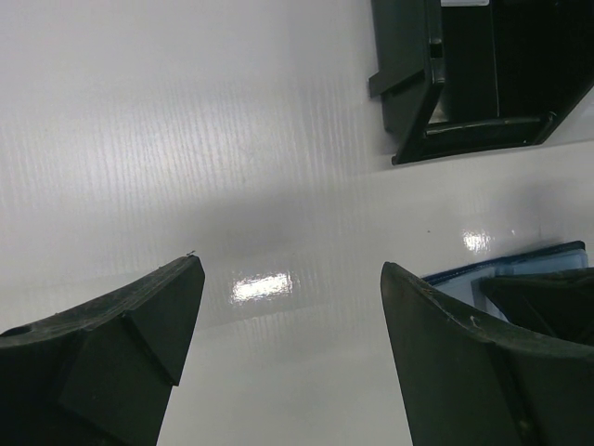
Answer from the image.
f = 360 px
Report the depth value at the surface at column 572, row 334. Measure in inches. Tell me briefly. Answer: The camera is separated from the surface at column 572, row 334 by 9.1 in.
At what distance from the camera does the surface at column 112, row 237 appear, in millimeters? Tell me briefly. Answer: The camera is separated from the surface at column 112, row 237 by 234 mm.
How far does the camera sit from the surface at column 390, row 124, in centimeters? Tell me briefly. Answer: The distance from the camera to the surface at column 390, row 124 is 24.9 cm.
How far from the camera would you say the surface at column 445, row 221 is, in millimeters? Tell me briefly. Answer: The z-distance from the camera to the surface at column 445, row 221 is 287 mm.
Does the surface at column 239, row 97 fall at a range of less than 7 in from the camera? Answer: no
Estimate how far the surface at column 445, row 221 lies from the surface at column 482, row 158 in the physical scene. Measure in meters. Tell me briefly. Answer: Straight-line distance, the surface at column 482, row 158 to the surface at column 445, row 221: 0.059 m.
